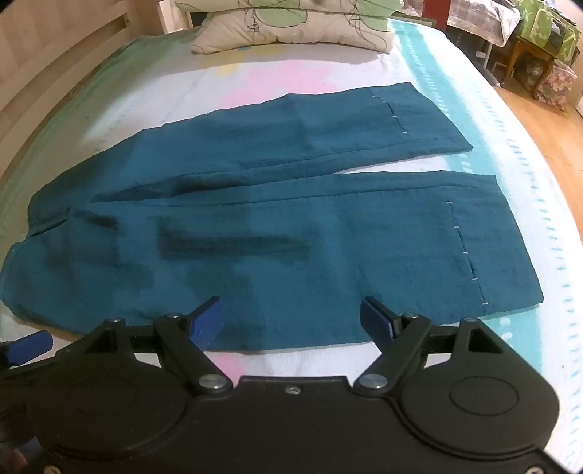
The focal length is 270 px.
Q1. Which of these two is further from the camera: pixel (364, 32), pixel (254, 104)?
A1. pixel (364, 32)

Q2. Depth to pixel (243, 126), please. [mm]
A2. 381

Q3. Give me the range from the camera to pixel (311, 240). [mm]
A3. 278

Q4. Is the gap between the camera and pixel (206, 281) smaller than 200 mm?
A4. No

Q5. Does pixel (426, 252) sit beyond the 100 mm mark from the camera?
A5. Yes

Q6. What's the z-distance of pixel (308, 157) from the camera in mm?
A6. 337

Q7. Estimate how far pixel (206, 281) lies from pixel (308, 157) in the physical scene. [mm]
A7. 197

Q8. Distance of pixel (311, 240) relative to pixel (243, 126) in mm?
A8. 224

